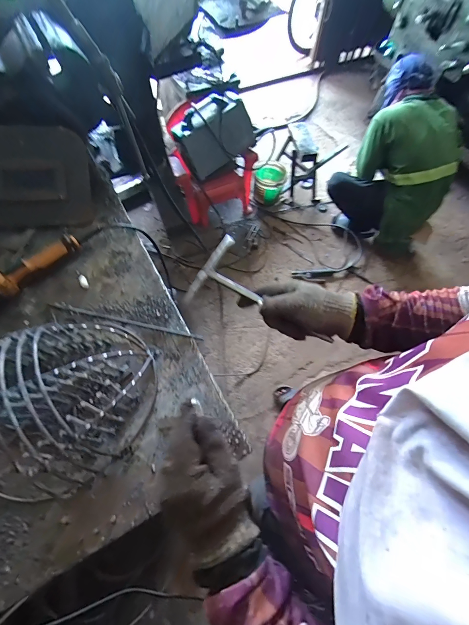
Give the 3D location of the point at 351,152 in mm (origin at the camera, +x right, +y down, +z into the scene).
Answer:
(823, -1122, 2048)

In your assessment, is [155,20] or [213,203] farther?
[213,203]

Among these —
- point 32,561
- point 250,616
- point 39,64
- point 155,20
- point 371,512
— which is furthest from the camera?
point 155,20

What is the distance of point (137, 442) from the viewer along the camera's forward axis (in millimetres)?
416

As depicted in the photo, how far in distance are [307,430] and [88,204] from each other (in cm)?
59.3

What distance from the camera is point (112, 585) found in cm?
101.4

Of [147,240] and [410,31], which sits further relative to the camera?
[410,31]

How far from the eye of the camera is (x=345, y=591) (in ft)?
0.61

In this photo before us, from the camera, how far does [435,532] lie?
0.16m

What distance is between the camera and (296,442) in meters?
0.33

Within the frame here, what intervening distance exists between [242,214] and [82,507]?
5.341 ft

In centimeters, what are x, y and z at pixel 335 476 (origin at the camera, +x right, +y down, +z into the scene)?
(9.3, 15.2, 27.0)

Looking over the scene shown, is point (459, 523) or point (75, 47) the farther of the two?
point (75, 47)

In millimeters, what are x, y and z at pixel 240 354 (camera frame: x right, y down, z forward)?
(30, 204, 1402)

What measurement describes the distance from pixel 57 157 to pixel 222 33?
0.99 m

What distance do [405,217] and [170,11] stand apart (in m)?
1.28

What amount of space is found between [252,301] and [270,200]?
1.50 meters

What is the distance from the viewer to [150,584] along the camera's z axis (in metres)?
1.05

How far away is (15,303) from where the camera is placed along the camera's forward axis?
1.724ft

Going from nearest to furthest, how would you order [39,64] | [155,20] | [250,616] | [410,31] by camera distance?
1. [250,616]
2. [39,64]
3. [155,20]
4. [410,31]

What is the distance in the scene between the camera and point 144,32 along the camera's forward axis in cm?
109.5

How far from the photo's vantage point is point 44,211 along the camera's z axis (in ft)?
1.95

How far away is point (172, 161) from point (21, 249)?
3.810ft
